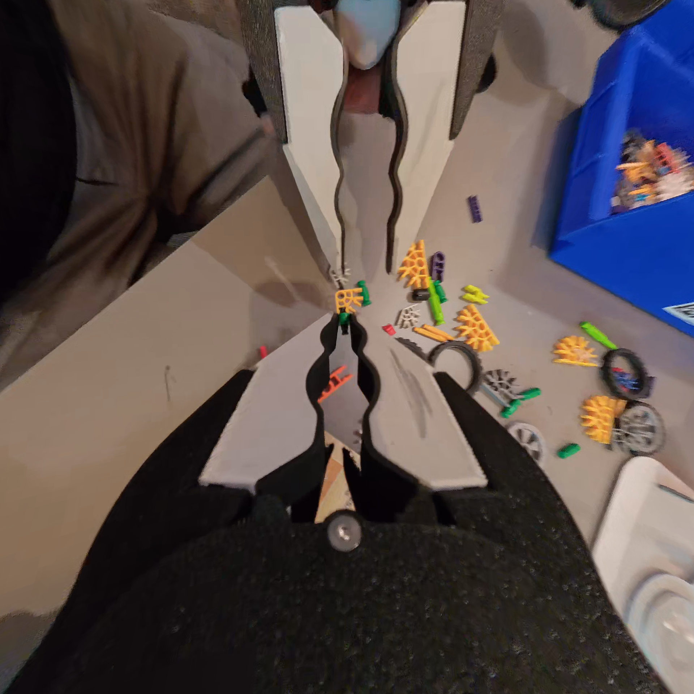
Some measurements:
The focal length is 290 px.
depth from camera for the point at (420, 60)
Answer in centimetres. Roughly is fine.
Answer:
about 11 centimetres
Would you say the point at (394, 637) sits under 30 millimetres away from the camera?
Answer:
no
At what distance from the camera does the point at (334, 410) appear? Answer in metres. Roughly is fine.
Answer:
about 0.19 metres
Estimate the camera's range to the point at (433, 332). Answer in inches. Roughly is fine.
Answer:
about 8 inches
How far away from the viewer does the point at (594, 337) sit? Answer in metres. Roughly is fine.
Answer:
about 0.25 metres
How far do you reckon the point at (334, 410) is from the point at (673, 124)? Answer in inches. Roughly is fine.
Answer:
about 17 inches
